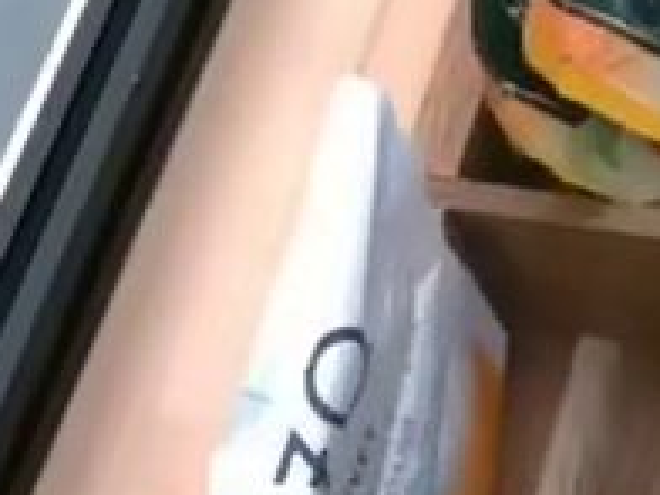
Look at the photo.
Measured from the camera, the farther of the surface at (617, 324) and the surface at (69, 210) is the surface at (69, 210).
From the camera's viewpoint, the farther of the surface at (274, 432) and the surface at (207, 153) is the surface at (207, 153).
The segment joining the surface at (617, 324) and the surface at (69, 180) has a length of 11 centimetres.
Out of the surface at (48, 351) and the surface at (351, 264), closest to the camera is the surface at (351, 264).
The actual distance between the surface at (274, 432) and the surface at (48, 351) is close to 11 centimetres.
